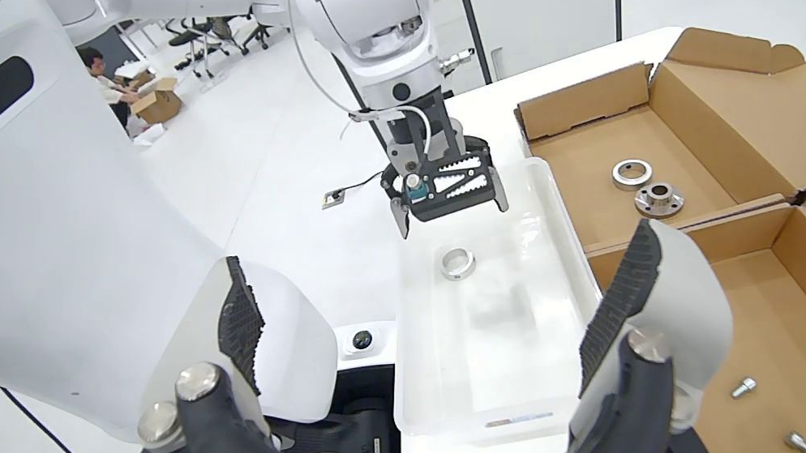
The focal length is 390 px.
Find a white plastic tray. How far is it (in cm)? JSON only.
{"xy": [487, 361], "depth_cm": 43.5}
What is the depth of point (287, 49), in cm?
409.2
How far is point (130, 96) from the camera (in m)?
3.809
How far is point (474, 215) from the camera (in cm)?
58.6
